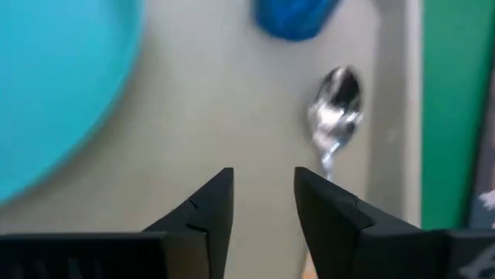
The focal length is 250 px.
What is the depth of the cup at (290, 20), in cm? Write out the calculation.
True span: about 5.1 cm
Edges: (254, 20), (326, 20)
Apparent span = 326 - 254 = 72 px
Depth = focal length * true span / apparent span = 250 * 5.1 / 72 = 17.7 cm
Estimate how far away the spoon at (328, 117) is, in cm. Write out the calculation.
True span: about 3.5 cm
Edges: (308, 108), (355, 131)
Apparent span = sqrt((355 - 308)^2 + (131 - 108)^2) = 52 px
Depth = focal length * true span / apparent span = 250 * 3.5 / 52 = 16.8 cm
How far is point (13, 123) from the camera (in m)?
0.16
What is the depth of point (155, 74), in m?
0.17
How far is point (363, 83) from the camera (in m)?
0.18
